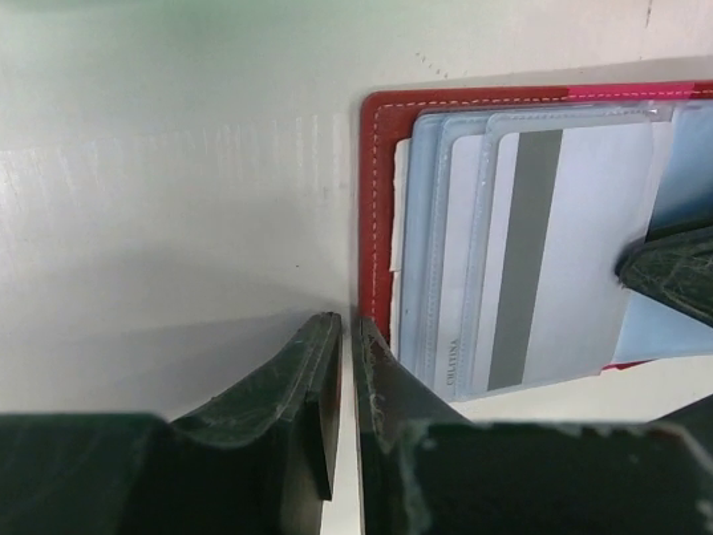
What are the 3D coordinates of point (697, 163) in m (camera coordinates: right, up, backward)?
(0.108, 0.033, -0.158)

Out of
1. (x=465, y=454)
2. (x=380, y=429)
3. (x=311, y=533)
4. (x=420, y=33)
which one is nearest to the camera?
(x=465, y=454)

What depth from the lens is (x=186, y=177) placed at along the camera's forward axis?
0.119 metres

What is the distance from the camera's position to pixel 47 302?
0.387ft

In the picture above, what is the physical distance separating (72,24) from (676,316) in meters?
0.207

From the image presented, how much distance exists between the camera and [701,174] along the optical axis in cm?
16.0

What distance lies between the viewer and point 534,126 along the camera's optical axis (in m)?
0.137

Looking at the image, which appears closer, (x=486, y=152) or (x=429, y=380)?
(x=486, y=152)

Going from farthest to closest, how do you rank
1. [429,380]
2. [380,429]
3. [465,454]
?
1. [429,380]
2. [380,429]
3. [465,454]

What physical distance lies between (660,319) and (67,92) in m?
0.198

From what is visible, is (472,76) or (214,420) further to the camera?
(472,76)

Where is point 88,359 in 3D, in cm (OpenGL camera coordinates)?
(-6.9, -2.4, -12.9)

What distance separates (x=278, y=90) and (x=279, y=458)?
8.6cm

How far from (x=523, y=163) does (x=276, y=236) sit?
0.071 meters

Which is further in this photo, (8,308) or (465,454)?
(8,308)

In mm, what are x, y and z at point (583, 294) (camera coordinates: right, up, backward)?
(76, -9, -170)

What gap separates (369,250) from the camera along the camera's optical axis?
14.2cm

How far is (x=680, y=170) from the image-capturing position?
15.7 cm

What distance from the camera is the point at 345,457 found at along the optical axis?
173 mm

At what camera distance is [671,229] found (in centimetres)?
16.3

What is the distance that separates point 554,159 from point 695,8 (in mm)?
67

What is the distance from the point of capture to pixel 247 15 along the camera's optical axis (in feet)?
0.354

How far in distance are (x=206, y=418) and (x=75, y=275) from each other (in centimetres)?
6.9
